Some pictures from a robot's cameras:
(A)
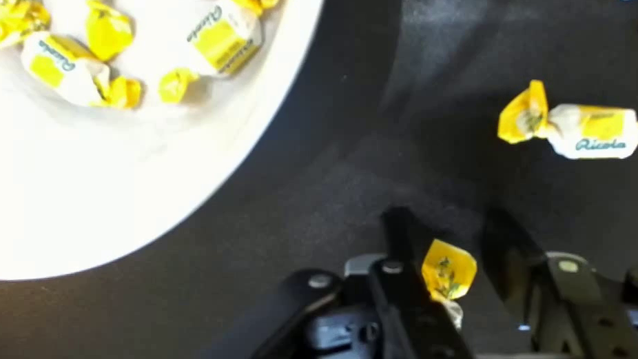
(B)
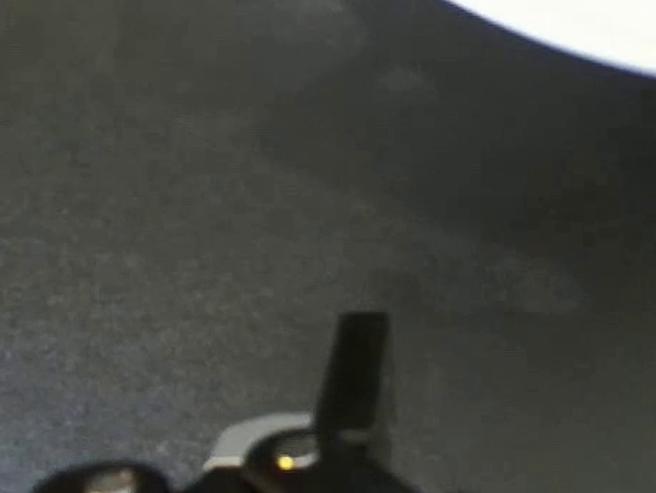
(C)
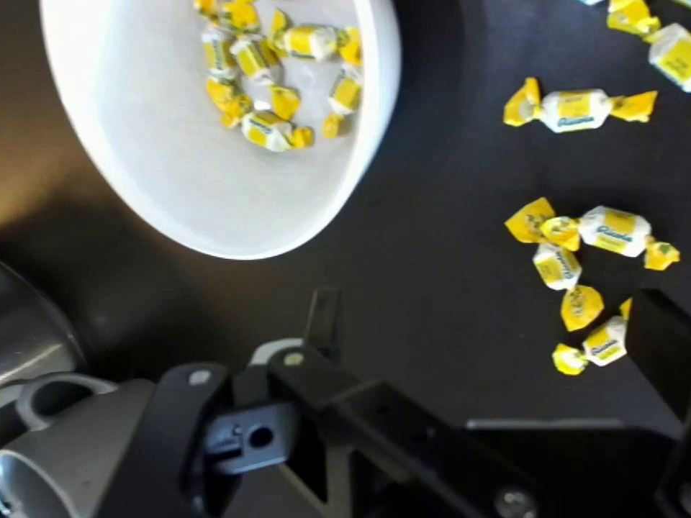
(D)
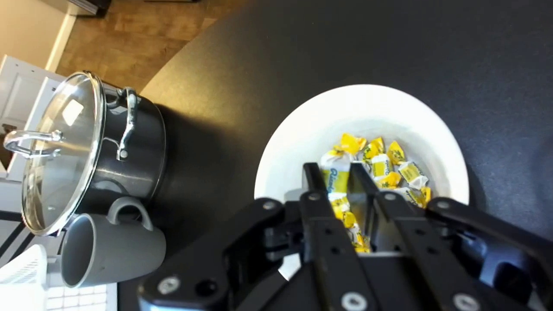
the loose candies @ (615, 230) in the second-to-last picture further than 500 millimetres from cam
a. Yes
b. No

b. No

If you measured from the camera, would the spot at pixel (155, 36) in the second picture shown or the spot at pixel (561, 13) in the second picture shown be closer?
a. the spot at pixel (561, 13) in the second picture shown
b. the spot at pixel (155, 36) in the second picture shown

a. the spot at pixel (561, 13) in the second picture shown

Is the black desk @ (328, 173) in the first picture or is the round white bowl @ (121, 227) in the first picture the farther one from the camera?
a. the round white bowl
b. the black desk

b. the black desk

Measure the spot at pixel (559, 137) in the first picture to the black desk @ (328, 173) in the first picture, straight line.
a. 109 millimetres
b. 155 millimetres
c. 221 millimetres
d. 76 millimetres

d. 76 millimetres

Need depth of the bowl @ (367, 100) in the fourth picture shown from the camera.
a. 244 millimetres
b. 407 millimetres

a. 244 millimetres

